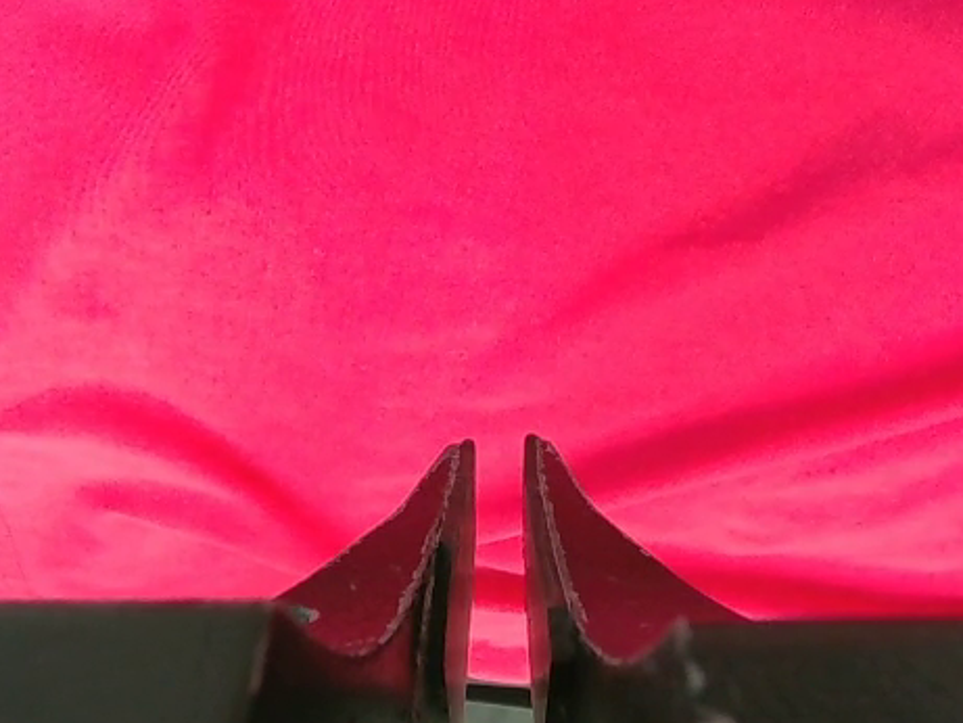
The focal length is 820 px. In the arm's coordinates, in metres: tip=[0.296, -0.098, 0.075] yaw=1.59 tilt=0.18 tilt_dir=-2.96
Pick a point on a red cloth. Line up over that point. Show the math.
Red cloth: at (732, 174)
Where the gripper would land: (505, 257)
Error right in the picture ≈ 0.051 m
Error up in the picture ≈ 0.023 m
Picture right, in the arm's axes = (cos(yaw), sin(yaw)) = (cos(1.59), sin(1.59)) = (-0.019, 1.000)
Picture up, in the arm's axes = (-sin(yaw), cos(yaw)) = (-1.000, -0.019)
Move = error right × picture right + error up × picture up = 0.051 × (-0.019, 1.000) + 0.023 × (-1.000, -0.019) = (-0.024, 0.051) m
Target = tip + move = (0.296, -0.098) + (-0.024, 0.051) = (0.272, -0.047) m
Length of the move = √((-0.024)² + 0.051²) = 0.056 m
Already lined up (within 0.02 m)? 0.056 ≥ 0.02, so no
